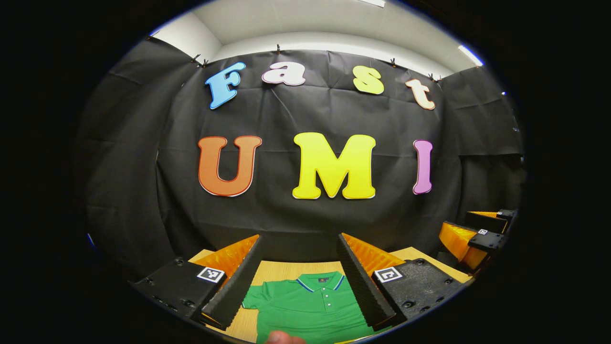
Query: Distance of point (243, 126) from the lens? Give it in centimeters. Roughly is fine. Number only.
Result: 61
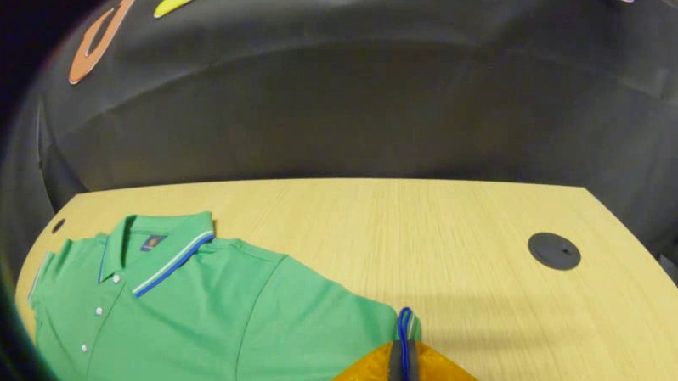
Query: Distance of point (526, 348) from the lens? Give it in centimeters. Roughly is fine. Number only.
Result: 11
